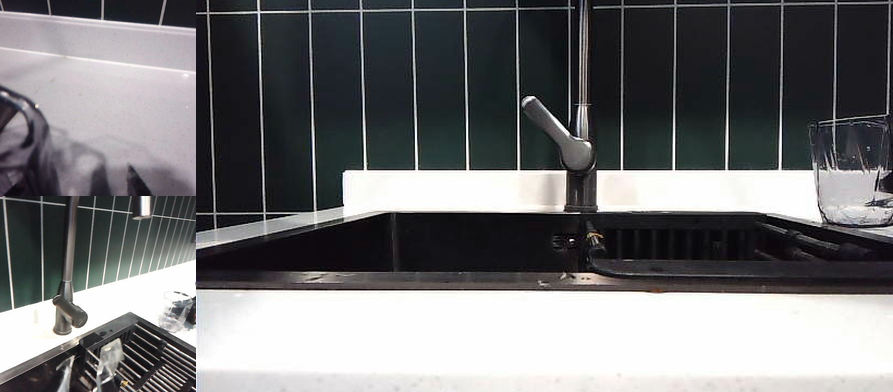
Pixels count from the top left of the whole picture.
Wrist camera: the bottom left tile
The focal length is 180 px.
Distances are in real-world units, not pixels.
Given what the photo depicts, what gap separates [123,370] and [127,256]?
0.40m

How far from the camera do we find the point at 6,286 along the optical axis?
413 millimetres

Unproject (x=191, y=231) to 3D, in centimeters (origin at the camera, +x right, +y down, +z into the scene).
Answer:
(52.0, -34.6, 102.5)

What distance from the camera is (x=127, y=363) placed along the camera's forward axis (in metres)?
0.51

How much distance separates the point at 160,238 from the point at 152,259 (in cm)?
9.3

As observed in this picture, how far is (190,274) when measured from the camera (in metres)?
1.12

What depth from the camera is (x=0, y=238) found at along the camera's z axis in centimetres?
36.8

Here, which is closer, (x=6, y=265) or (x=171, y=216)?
(x=6, y=265)

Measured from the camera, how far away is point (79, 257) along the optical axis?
531 mm

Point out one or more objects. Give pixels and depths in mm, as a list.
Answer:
- mug [175, 311]: 520 mm
- slatted rack [163, 359]: 510 mm
- faucet [67, 269]: 407 mm

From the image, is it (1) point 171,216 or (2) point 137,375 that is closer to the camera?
(2) point 137,375

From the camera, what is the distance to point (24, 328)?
46.5 centimetres

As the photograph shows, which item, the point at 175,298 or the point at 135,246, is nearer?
the point at 175,298

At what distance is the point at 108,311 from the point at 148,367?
204 millimetres

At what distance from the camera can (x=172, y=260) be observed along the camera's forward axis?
997 mm

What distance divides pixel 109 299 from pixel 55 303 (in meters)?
0.37

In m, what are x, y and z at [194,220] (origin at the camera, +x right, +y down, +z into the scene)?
(0.523, -0.396, 0.996)

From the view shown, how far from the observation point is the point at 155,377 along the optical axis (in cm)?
46.5
